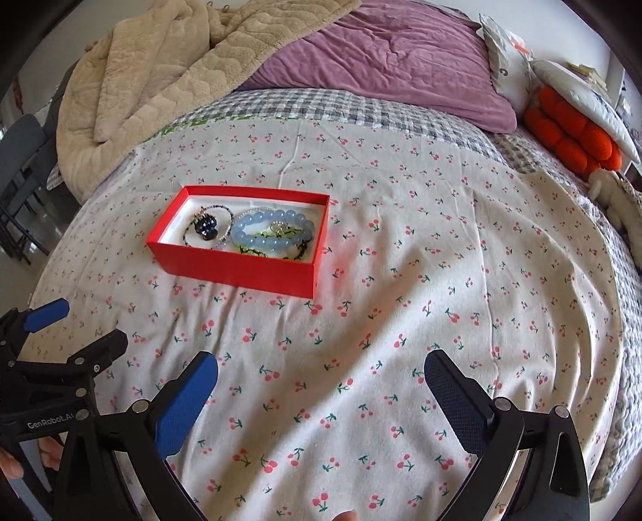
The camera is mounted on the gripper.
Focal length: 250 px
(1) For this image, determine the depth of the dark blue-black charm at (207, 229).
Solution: Around 22.8 centimetres.
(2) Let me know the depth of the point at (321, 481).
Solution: Around 14.7 centimetres.
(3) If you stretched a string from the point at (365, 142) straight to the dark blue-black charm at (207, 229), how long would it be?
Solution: Around 28.8 centimetres.
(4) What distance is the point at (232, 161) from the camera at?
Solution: Around 34.6 centimetres.
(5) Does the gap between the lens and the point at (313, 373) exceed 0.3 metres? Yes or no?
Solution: No.
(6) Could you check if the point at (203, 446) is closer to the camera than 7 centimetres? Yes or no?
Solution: No.
